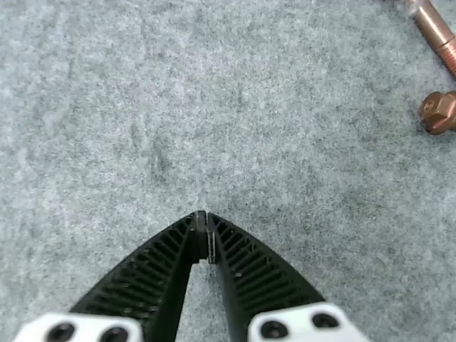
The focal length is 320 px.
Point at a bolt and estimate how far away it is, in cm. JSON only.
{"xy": [437, 114], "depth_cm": 14.3}
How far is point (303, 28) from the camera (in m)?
0.16
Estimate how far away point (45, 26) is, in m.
0.17
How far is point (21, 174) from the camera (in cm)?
15.2
